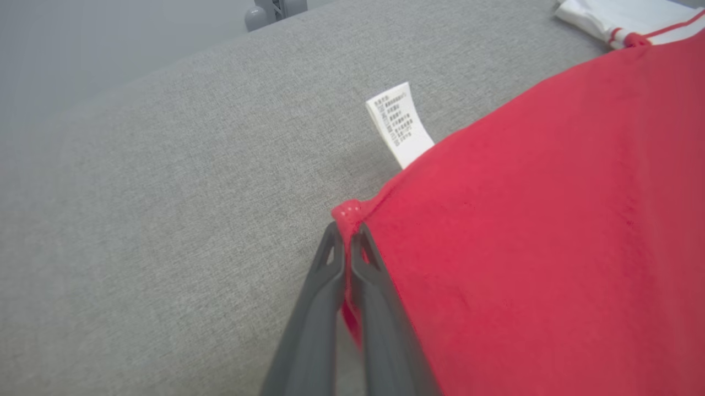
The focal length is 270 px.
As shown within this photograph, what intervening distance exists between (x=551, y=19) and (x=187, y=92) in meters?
0.307

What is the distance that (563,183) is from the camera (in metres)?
0.139

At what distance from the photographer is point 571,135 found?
0.152 meters

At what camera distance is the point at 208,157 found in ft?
0.556

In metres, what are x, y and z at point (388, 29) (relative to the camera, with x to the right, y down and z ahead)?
(0.032, -0.135, 0.226)

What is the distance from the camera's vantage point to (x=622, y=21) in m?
0.198

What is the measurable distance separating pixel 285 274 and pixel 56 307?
0.118m

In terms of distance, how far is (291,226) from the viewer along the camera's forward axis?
14.5 centimetres

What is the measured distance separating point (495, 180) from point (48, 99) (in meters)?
0.592

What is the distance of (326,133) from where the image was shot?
17.4 centimetres

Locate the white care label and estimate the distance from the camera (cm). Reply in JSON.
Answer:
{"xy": [400, 126], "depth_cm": 13.7}

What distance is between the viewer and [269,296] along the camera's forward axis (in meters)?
0.129

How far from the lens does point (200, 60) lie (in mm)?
222

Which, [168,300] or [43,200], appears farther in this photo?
[43,200]

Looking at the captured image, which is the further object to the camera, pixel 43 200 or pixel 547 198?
pixel 43 200

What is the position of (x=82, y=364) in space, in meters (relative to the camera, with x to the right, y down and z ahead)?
(-0.123, 0.080, 0.118)

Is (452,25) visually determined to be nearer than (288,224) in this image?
No

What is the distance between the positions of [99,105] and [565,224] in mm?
314
